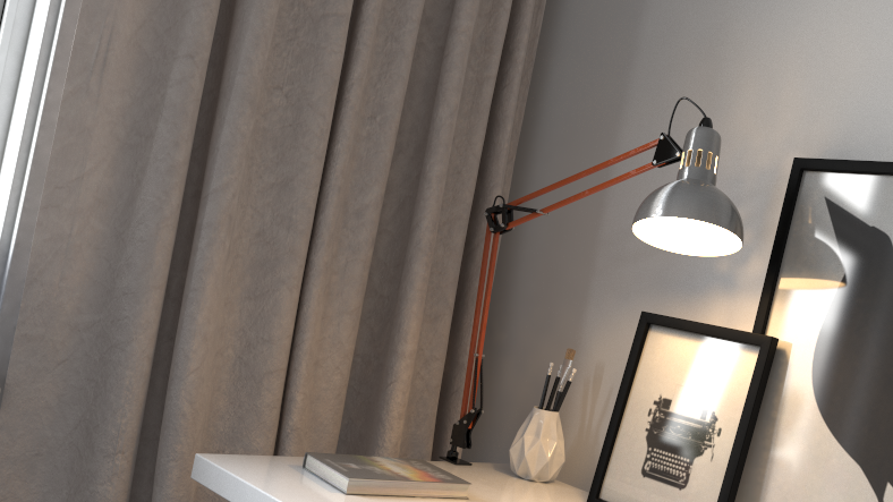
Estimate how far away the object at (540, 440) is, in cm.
180.3
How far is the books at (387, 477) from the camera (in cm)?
151.8
